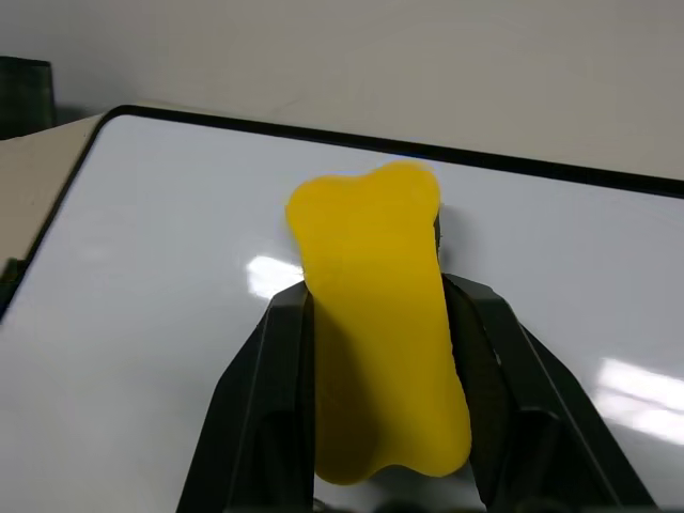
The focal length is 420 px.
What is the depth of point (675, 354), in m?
0.094
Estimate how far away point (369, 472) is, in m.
0.082
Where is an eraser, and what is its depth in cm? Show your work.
Position in the image: (376, 321)
Edges: (361, 175), (395, 465)
Size in the image = √((395 - 361)² + (465 - 175)²) = 292 px
Actual size ≈ 6.3 cm
Distance from the camera = focal length × actual size / size in the image = 420 × 6.3 / 292 = 9.1 cm
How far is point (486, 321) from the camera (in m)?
0.075
